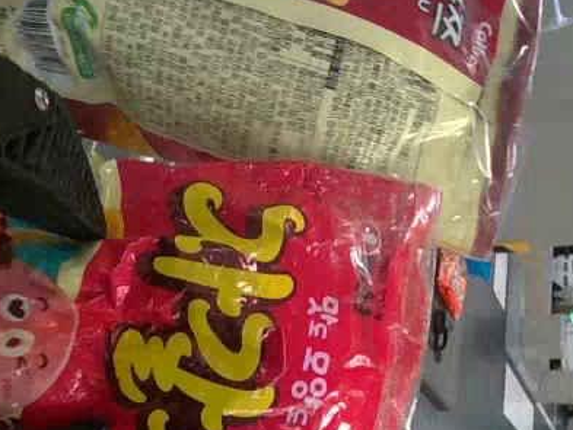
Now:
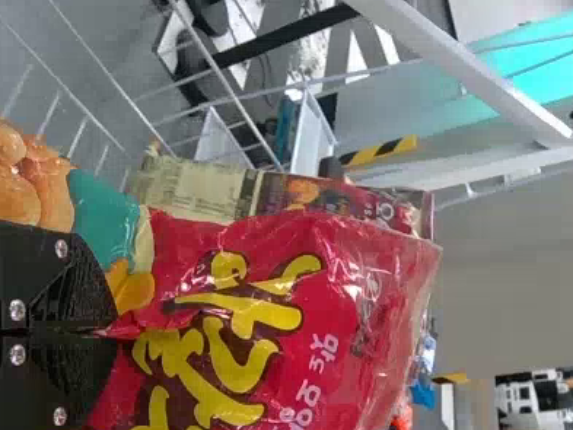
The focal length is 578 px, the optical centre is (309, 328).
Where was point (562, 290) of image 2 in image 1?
out of view
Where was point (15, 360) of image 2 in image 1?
moved
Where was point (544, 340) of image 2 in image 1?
out of view
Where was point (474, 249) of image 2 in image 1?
[554, 95]
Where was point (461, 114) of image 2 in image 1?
out of view
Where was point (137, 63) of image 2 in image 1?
out of view
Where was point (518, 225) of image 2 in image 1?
out of view
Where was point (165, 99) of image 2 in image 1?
out of view
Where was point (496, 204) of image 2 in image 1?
out of view
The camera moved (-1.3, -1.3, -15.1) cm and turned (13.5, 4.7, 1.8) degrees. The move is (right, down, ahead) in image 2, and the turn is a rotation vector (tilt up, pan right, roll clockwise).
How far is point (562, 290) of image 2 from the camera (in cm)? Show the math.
In image 1: out of view, so can't triangulate
Depth by eye ≈ 195.5 cm
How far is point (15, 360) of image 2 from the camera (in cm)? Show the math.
In image 1: it moved, so can't triangulate
Depth by eye ≈ 12.7 cm
